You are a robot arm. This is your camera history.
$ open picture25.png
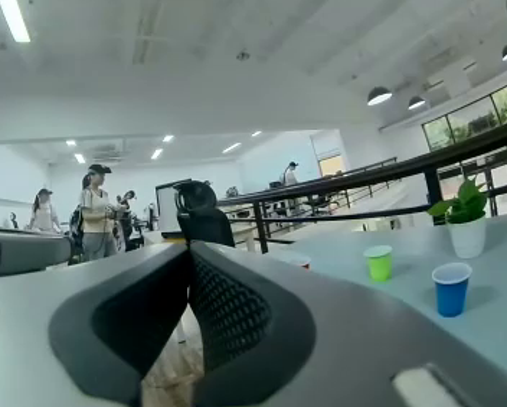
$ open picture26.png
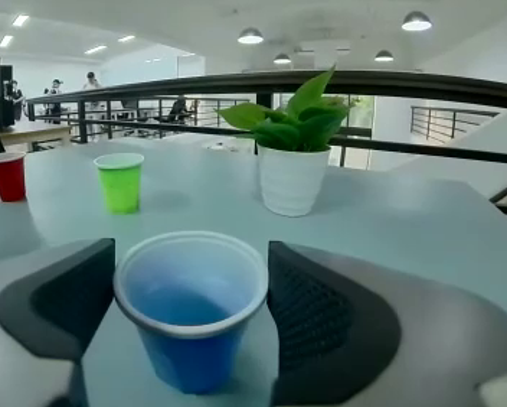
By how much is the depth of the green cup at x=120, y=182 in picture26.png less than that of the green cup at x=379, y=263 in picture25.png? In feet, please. 1.1 feet
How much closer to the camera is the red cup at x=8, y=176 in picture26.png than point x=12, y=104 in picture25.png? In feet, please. 4.7 feet
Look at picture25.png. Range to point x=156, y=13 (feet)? 6.1 feet
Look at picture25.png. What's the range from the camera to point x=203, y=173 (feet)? 19.1 feet
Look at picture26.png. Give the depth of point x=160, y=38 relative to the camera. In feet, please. 10.2 feet
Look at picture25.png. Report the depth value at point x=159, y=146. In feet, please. 17.0 feet
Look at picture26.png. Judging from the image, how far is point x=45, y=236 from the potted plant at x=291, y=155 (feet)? 1.1 feet
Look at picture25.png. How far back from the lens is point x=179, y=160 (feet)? 18.2 feet
